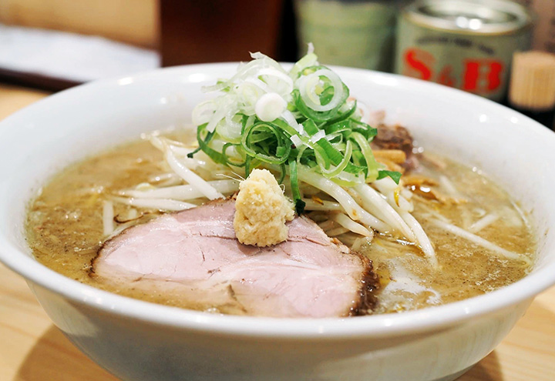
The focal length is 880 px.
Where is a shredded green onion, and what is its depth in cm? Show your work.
Location: (295, 127)
Opposite edges: (200, 104), (400, 175)
Apparent size = √((400 - 200)² + (175 - 104)²) = 212 px
Physical size ≈ 7.8 cm
Distance from the camera = focal length × physical size / apparent size = 880 × 7.8 / 212 = 32.4 cm
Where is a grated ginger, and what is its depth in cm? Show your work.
Location: (261, 210)
Opposite edges: (260, 169), (263, 246)
Apparent size = √((263 - 260)² + (246 - 169)²) = 77 px
Physical size ≈ 2.5 cm
Distance from the camera = focal length × physical size / apparent size = 880 × 2.5 / 77 = 28.6 cm
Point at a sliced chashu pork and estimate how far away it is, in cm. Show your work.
Location: (239, 267)
Opposite edges: (102, 248), (375, 285)
Apparent size = √((375 - 102)² + (285 - 248)²) = 275 px
Physical size ≈ 9.0 cm
Distance from the camera = focal length × physical size / apparent size = 880 × 9.0 / 275 = 28.8 cm
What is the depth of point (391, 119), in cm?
39.6
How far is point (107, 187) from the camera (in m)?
0.357
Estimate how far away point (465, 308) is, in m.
0.240
